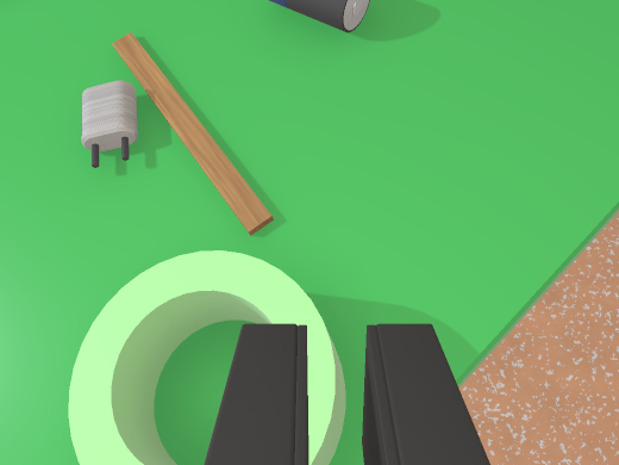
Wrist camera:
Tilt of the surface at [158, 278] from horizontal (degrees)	0
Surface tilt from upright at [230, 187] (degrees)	90
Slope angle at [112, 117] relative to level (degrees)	2
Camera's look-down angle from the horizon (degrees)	65
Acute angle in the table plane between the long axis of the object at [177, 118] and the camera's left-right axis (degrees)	55
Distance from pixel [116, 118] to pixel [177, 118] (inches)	1.4
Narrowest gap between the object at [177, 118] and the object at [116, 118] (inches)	0.2
